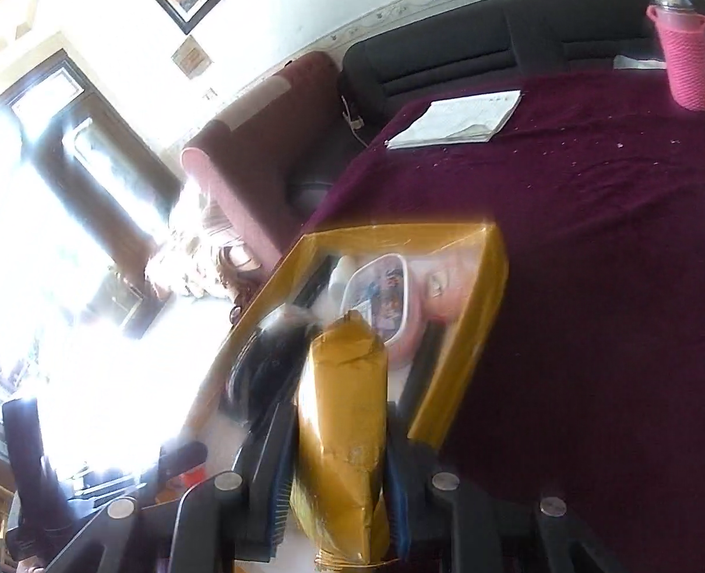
**How much distance separates the camera from the point at (230, 87)?**
6.6 ft

**How much distance separates the camera from the point at (168, 111)?**
7.8 ft

**How much distance separates the camera from the point at (582, 419)?**
0.5 ft

**How much distance separates the camera from the point at (67, 133)?**
6.9 ft

**How much distance separates the camera from the point at (334, 50)?**
5.2 ft

**How much distance separates the camera from the point at (161, 164)?**
9.2 ft

**At what distance from the camera does the point at (173, 182) appear?**
9.6 ft

**What distance separates the point at (230, 87) from the point at (168, 111)?**
2.5 ft

